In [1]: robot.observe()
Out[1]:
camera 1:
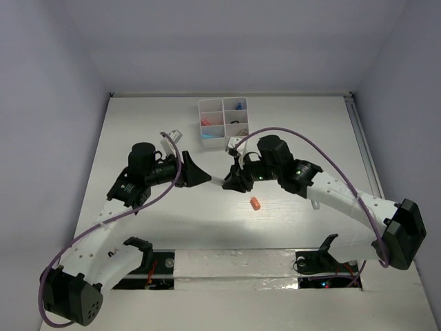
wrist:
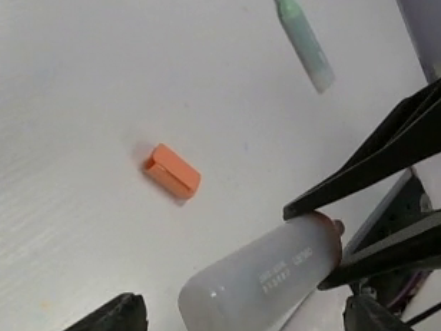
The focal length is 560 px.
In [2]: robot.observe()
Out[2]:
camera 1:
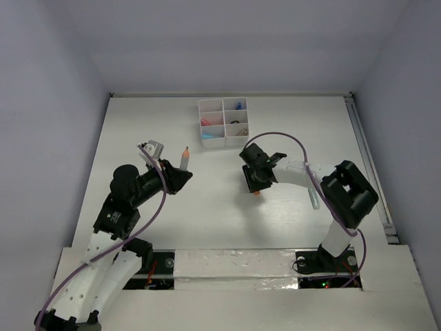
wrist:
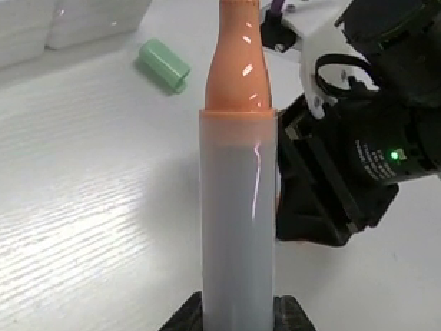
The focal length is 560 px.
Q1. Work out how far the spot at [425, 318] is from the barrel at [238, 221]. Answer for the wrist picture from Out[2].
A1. Somewhere around 42.6 cm.

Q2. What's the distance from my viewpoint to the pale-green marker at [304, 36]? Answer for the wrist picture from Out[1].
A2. 54.4 cm from the camera.

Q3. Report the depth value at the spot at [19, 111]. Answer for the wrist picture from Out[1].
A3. Roughly 34.4 cm.

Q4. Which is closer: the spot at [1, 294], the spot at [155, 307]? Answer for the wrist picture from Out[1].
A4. The spot at [1, 294] is closer to the camera.

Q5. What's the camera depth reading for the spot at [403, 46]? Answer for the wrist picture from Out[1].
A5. Maybe 70.5 cm.

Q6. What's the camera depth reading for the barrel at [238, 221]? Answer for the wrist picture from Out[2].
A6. Somewhere near 10.3 cm.

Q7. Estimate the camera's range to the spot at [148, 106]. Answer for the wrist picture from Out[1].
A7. Its depth is about 41.0 cm.

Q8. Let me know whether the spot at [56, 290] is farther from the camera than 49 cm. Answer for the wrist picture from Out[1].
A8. Nope

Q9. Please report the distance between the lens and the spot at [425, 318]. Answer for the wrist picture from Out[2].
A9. Close to 46.9 cm.

